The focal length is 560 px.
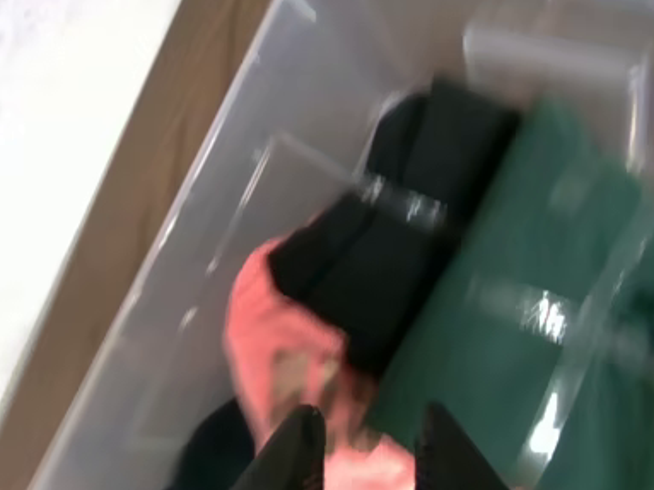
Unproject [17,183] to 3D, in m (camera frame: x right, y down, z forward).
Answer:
(-0.247, -0.049, 0.454)

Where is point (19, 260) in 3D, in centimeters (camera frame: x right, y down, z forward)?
(-25.5, 1.3, 47.3)

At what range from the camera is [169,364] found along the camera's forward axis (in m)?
0.312

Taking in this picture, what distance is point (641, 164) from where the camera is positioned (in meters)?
0.308

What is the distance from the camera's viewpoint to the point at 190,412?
1.100ft

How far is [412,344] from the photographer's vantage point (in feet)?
0.845

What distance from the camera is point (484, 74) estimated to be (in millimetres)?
294

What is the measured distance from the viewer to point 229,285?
0.328 meters

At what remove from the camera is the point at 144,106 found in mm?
521

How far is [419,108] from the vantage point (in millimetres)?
325

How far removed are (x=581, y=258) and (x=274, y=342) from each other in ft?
0.550

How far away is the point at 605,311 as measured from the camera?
0.795 ft

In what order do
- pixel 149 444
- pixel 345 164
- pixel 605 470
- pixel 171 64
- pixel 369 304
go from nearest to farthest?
1. pixel 605 470
2. pixel 369 304
3. pixel 149 444
4. pixel 345 164
5. pixel 171 64

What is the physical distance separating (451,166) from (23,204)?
0.353 m

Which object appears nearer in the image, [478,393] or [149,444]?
[478,393]

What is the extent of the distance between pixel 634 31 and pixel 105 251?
1.417 feet

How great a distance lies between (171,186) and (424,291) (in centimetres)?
27.6

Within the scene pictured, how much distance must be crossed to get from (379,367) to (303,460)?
225mm

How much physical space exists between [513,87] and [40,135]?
0.372 metres

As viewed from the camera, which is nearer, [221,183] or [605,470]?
[605,470]

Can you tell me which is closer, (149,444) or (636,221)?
(636,221)

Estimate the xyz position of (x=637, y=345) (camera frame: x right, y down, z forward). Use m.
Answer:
(0.139, 0.045, 0.241)

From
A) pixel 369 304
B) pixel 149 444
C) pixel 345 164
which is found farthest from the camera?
pixel 345 164
